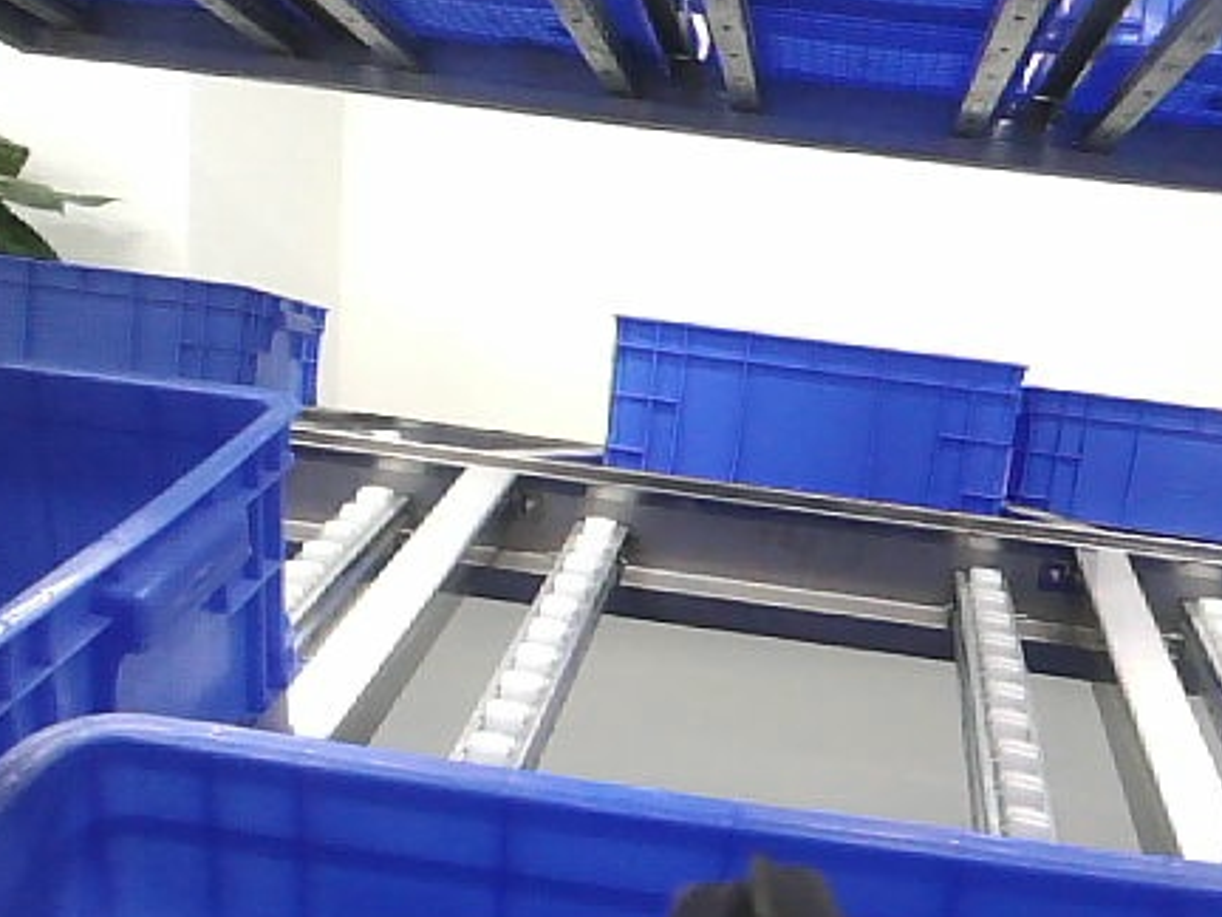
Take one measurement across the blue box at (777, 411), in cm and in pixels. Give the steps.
True span: about 42.7 cm
Opposite edges: (611, 391), (1012, 441)
Span in pixels = sqrt((1012 - 611)^2 + (441 - 391)^2) = 404 px
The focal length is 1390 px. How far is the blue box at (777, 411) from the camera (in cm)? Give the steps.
Depth = focal length * true span / span in pixels = 1390 * 42.7 / 404 = 146.9 cm
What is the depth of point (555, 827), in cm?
42.6
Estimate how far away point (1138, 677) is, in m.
0.917
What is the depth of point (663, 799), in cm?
42.8
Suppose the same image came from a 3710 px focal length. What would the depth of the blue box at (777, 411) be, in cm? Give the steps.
Depth = focal length * true span / span in pixels = 3710 * 42.7 / 404 = 392.1 cm
